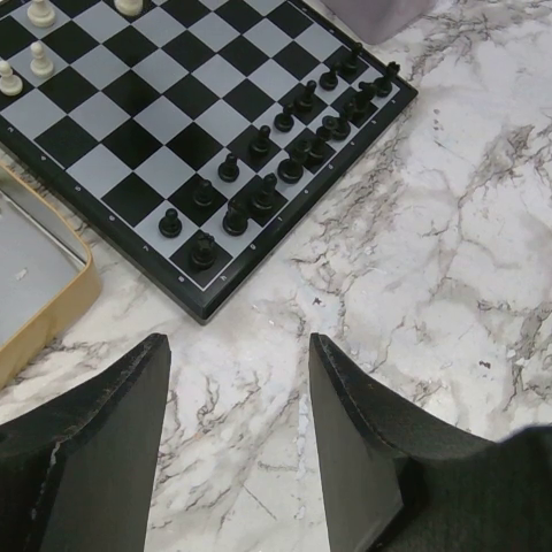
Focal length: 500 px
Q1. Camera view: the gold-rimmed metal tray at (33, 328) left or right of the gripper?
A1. left

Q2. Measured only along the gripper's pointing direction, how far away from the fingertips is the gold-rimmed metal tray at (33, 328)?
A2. 8.1 cm

